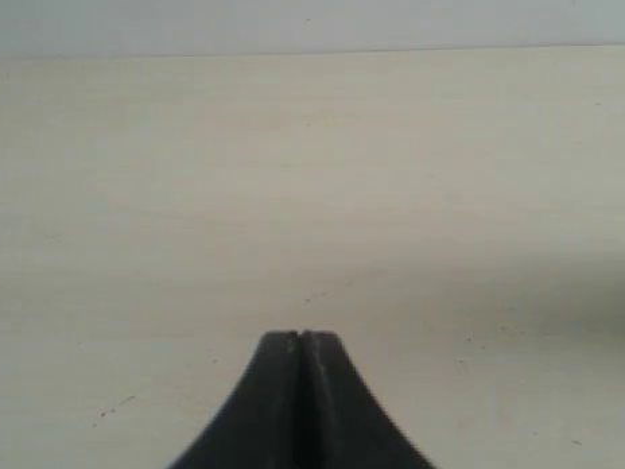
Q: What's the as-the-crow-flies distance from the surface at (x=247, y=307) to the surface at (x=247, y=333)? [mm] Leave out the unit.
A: 20
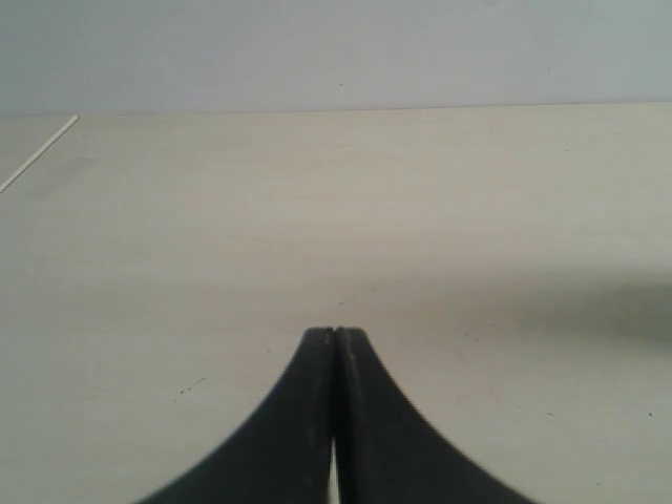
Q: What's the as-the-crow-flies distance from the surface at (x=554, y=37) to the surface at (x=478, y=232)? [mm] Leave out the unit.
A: 316
